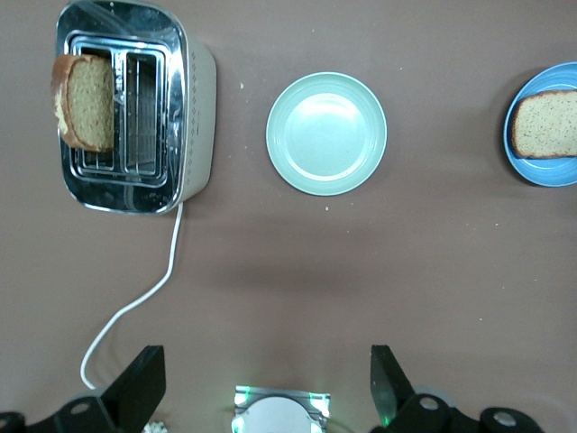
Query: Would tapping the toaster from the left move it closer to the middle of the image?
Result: Yes
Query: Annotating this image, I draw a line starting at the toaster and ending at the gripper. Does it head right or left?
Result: Right
